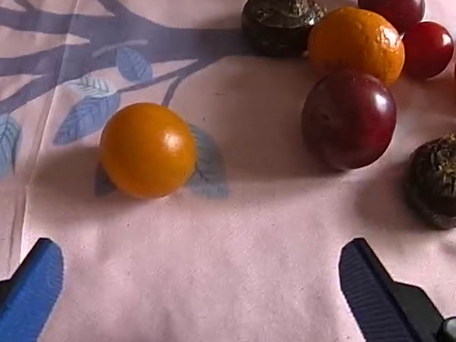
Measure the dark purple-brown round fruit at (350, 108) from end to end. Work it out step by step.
True size: about 3.9 cm
Opposite edges: (336, 169), (360, 72)
Apparent size = sqrt((360 - 336)^2 + (169 - 72)^2) = 100 px
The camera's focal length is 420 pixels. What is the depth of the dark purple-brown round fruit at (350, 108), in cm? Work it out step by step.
Distance = focal length * true size / apparent size = 420 * 3.9 / 100 = 16.4 cm
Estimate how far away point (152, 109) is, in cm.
15.4
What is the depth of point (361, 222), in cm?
15.7
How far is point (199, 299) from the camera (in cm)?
14.1
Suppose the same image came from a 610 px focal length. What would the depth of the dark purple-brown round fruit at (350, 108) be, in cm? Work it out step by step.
Distance = focal length * true size / apparent size = 610 * 3.9 / 100 = 23.8 cm
